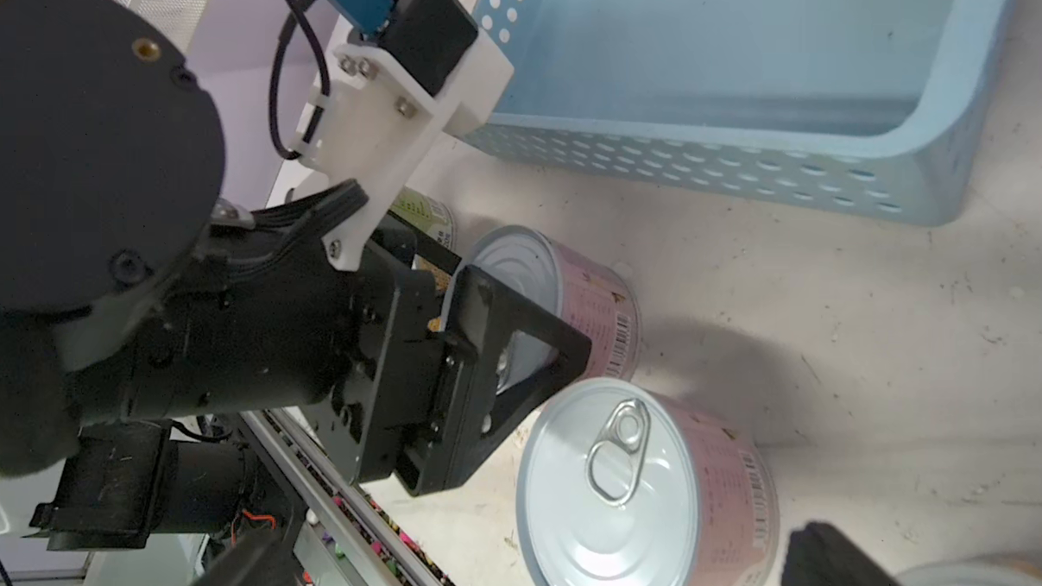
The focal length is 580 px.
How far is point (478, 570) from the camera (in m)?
0.301
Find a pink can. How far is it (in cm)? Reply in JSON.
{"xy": [647, 503], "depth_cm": 18.8}
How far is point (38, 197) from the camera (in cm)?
8.7
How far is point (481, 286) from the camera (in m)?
0.184
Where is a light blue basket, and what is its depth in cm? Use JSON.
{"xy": [734, 53], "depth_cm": 28.8}
